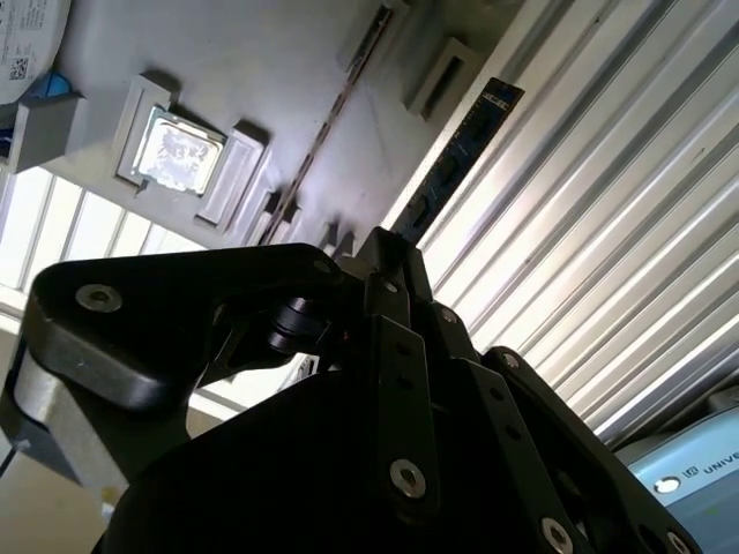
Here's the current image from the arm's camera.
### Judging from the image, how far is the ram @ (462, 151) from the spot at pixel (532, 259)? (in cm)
14.9cm

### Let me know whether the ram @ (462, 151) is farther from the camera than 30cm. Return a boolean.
false

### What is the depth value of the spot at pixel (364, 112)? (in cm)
22.3cm

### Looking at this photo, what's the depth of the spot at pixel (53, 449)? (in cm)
7.6cm

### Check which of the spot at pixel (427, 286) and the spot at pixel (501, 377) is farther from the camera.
the spot at pixel (427, 286)

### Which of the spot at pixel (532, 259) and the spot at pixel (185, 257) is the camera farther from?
the spot at pixel (532, 259)

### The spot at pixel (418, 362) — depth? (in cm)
8.9cm

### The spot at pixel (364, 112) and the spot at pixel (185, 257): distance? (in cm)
15.7cm

